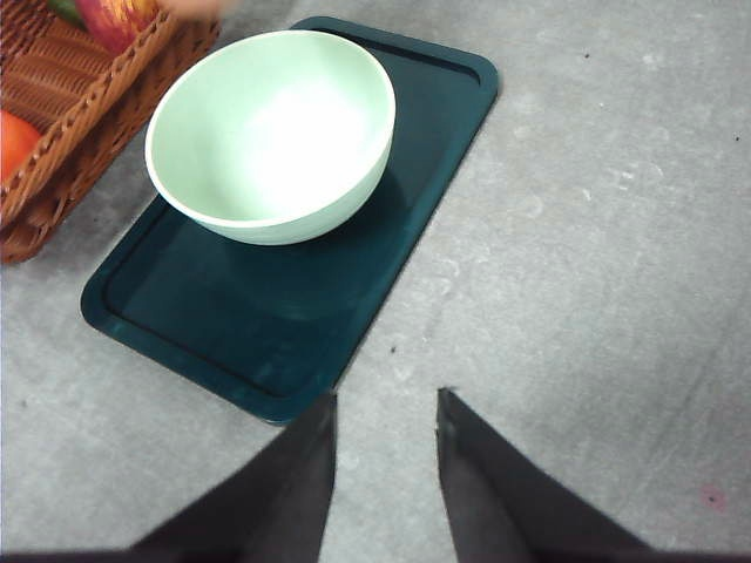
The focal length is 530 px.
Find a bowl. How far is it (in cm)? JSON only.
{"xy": [270, 137], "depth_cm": 32.7}
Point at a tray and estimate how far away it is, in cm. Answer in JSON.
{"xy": [264, 325], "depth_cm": 29.2}
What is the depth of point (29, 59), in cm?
40.2
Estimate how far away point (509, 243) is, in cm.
30.1
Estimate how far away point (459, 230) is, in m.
0.309
